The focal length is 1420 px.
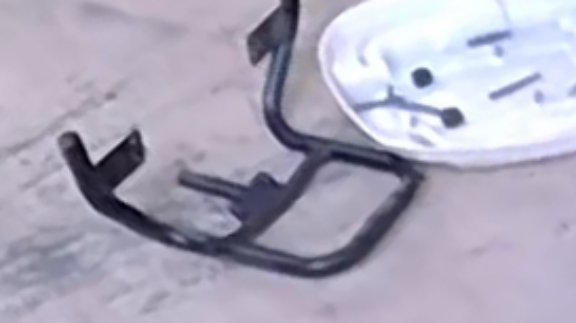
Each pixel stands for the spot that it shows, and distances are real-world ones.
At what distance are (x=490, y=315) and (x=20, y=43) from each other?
23.54 inches

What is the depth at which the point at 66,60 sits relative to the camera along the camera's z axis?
1.434 meters

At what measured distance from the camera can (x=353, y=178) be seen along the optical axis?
1.255 metres

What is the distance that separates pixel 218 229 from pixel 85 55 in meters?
0.303

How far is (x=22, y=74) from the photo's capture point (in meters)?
1.424

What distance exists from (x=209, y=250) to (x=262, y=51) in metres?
0.208

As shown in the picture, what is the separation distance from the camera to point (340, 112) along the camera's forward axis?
1300mm

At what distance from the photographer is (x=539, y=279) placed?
117.2cm

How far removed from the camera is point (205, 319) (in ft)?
3.799

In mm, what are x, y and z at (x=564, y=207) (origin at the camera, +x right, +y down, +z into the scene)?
(238, 40, 1236)

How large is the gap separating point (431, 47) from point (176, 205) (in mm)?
317

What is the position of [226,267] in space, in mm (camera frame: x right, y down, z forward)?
(-52, 89, 1193)

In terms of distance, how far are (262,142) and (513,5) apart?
0.316 m

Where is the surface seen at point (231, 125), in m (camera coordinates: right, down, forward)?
(-0.054, -0.034, 1.338)

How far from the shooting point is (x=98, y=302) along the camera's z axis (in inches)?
46.14

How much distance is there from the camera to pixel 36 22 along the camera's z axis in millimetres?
1491

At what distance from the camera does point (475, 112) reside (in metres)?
1.325

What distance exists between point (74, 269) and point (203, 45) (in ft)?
1.043
